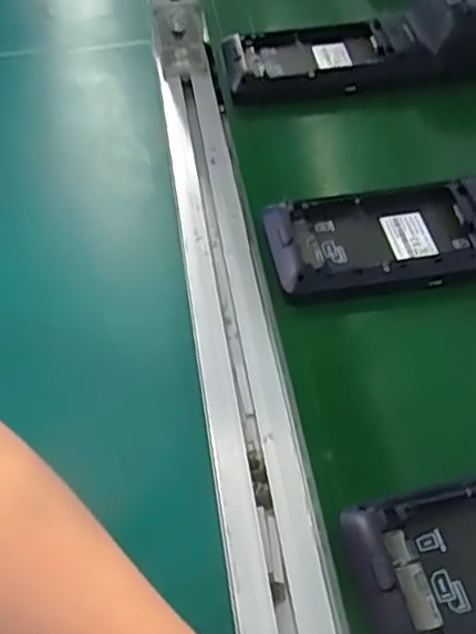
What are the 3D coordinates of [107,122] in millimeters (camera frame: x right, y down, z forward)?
(-93, -139, 550)

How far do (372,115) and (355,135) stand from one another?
0.022 m

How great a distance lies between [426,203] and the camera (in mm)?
448

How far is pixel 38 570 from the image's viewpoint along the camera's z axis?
0.263 metres

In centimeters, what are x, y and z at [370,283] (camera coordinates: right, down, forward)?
(7.5, -1.8, 41.2)

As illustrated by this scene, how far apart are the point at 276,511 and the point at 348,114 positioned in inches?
13.41

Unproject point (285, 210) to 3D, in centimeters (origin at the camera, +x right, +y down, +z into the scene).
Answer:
(2.9, -6.4, 44.9)

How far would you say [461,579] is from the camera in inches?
11.71

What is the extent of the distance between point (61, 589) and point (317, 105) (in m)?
0.413

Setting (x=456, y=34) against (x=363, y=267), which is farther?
(x=456, y=34)

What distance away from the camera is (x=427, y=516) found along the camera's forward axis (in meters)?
0.314

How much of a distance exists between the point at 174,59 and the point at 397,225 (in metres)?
0.242

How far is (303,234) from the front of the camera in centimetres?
44.4

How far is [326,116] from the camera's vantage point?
0.566 meters

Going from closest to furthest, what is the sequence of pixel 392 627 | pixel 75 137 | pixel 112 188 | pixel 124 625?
pixel 124 625, pixel 392 627, pixel 112 188, pixel 75 137

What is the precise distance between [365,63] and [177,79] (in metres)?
0.141

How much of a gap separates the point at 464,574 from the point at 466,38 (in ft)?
1.236

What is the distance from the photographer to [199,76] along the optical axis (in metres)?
0.574

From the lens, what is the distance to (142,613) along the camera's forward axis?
0.257m

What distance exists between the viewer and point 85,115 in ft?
1.851

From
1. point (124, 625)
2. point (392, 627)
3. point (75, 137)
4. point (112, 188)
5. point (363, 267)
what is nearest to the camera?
point (124, 625)

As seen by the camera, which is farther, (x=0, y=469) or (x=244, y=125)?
(x=244, y=125)

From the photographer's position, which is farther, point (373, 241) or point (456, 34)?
point (456, 34)
